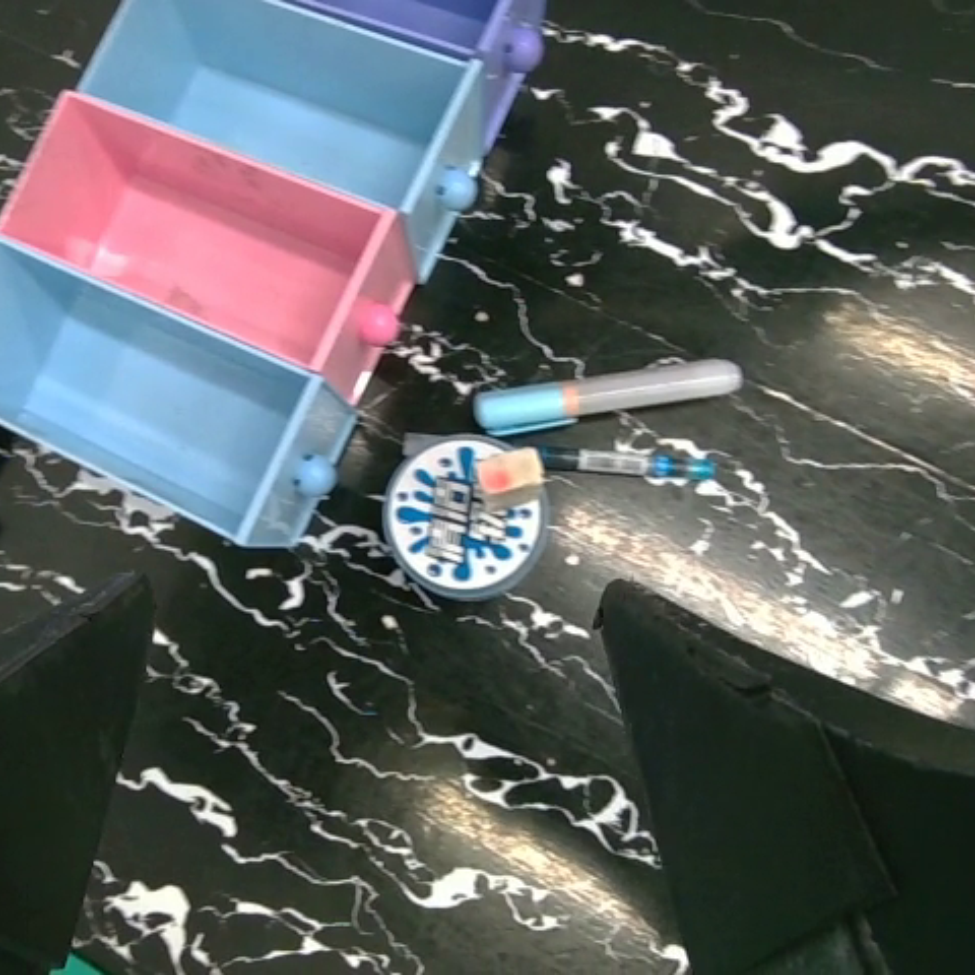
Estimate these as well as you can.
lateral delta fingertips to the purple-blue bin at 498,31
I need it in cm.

right by 4.7 cm

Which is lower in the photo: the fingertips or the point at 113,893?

the point at 113,893

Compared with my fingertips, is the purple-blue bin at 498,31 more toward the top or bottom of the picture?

top

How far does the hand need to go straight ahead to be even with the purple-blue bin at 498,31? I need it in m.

0.282 m

